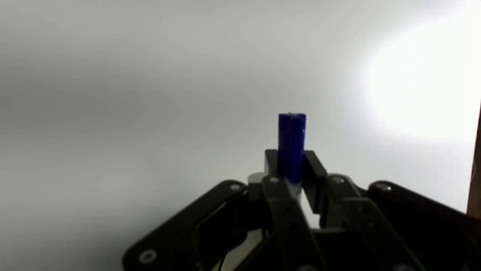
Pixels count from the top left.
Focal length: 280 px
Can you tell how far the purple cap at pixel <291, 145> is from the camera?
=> That's 14.7 cm.
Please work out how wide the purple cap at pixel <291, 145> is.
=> It's about 1.4 cm across.
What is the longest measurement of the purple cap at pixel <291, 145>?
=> 3.7 cm.
